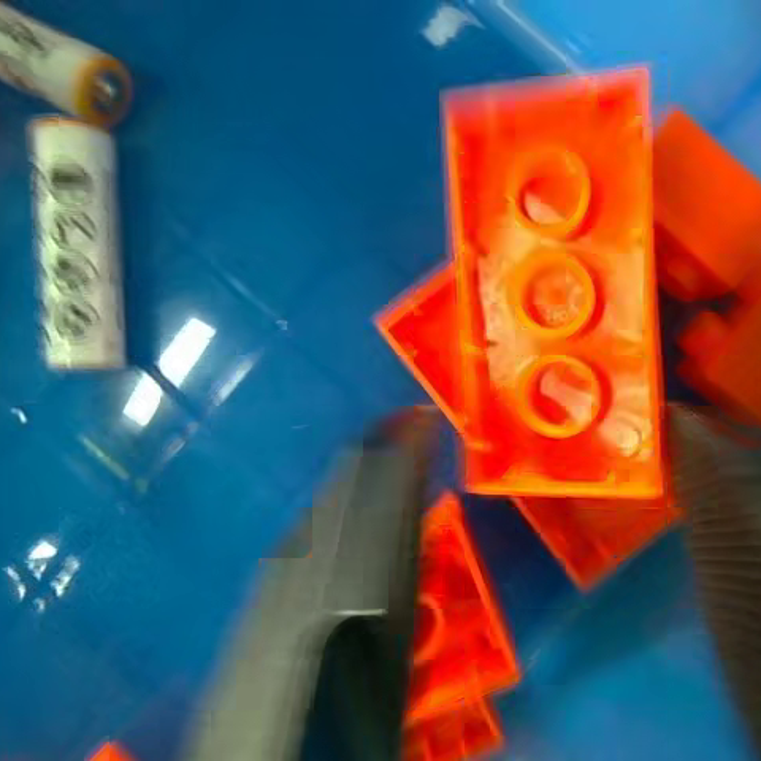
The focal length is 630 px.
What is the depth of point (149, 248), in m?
0.15
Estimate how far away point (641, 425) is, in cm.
9.7
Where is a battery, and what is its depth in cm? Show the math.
Pixel: (72, 151)
Edge pixels: (70, 119), (83, 368)
Apparent span = √((83 - 70)² + (368 - 119)²) = 249 px
Real span ≈ 5.7 cm
Distance = focal length × real span / apparent span = 630 × 5.7 / 249 = 14.4 cm
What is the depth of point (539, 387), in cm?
10.0
